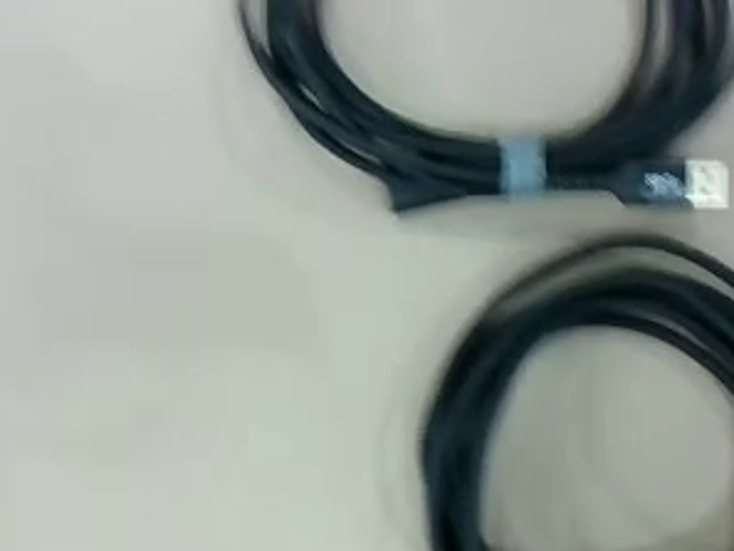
Prompt: I'm trying to tell which is farther from the camera, the spot at (670, 65) or the spot at (13, 8).
Response: spot at (13, 8)

Prompt: What's the spatial distance between the spot at (601, 124) and the spot at (710, 307)? In centimetres, please. Number only.
Response: 6.7

Prompt: distance from the spot at (670, 65) to the spot at (342, 21)? In centimetres, please. Number only.
Response: 10.9

Prompt: I want to know how far the spot at (216, 349) is from the camera. In centimetres, please. Number only.
Response: 29.1

